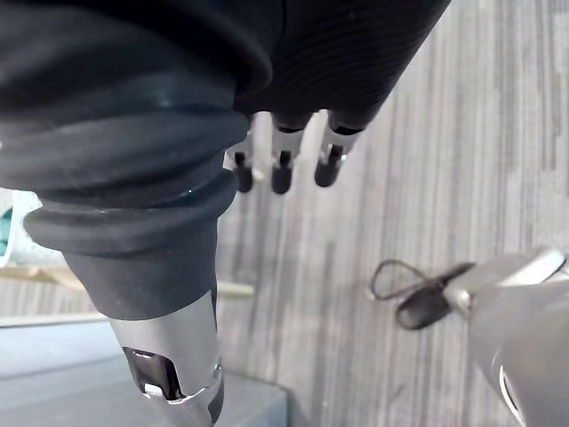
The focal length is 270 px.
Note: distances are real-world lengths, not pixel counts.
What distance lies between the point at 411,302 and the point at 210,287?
64.0 cm

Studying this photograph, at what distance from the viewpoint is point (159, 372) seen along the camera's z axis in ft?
0.222

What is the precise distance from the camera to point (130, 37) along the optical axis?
37 mm

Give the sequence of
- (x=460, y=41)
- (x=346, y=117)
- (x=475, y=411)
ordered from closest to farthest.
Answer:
(x=346, y=117)
(x=475, y=411)
(x=460, y=41)

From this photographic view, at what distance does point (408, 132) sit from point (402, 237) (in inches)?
10.53

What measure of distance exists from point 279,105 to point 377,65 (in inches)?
1.36

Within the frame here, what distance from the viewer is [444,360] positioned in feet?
1.829

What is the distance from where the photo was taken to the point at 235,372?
31.13 inches

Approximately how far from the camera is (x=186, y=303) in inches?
2.54

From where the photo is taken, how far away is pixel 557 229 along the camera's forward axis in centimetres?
51.2

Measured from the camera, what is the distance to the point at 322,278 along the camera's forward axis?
71.5 cm

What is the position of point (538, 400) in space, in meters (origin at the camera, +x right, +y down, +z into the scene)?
(0.151, 0.102, 0.151)

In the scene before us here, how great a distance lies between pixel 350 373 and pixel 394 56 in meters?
0.706

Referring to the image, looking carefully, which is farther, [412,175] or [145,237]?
[412,175]

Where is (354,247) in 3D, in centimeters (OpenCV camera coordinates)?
(19.9, 6.2, 68.9)

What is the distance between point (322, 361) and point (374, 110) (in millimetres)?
691

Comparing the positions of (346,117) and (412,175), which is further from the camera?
(412,175)

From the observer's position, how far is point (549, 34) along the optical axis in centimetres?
57.3

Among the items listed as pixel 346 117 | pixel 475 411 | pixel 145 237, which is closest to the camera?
pixel 145 237

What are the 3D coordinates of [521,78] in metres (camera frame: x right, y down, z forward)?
(0.539, -0.317, 0.587)

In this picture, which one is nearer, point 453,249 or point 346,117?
point 346,117

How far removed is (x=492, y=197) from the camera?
1.882 ft

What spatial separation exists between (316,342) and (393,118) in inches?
24.02
